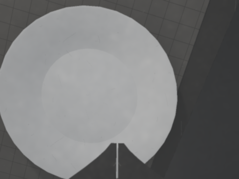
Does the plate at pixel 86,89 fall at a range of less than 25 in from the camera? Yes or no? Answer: Yes
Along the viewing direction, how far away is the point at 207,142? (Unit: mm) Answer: Close to 1005 mm.
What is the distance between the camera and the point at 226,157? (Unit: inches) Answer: It's roughly 40 in from the lens.
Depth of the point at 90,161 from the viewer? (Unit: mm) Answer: I'd say 278 mm.
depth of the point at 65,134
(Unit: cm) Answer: 28 cm.
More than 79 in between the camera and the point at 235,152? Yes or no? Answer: No
